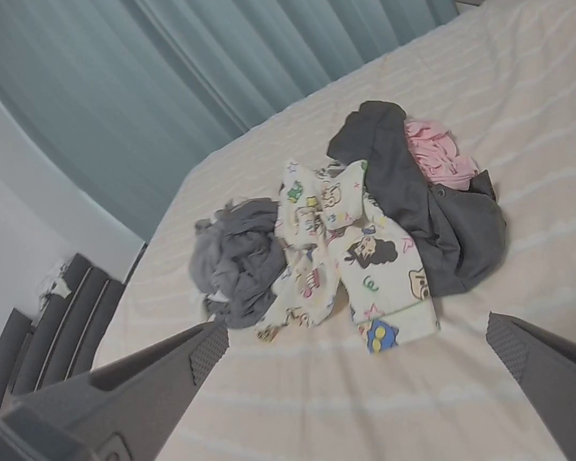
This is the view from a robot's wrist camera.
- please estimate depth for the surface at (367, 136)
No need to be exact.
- 424 millimeters
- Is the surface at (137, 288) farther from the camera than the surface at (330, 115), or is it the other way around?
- The surface at (137, 288)
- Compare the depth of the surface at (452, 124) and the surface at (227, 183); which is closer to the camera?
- The surface at (452, 124)
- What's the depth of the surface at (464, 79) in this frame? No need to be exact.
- 492 millimeters
